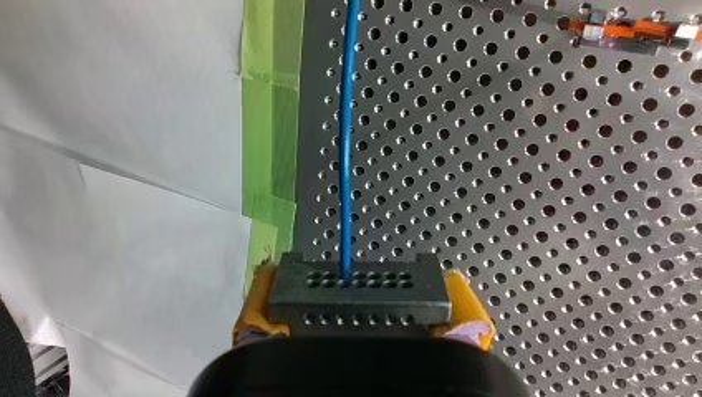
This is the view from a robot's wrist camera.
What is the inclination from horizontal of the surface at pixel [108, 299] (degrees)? 6
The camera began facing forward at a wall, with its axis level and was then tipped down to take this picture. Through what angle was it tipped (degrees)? 63
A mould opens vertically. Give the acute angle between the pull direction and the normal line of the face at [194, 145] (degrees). 3
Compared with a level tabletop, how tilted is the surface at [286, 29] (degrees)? 1
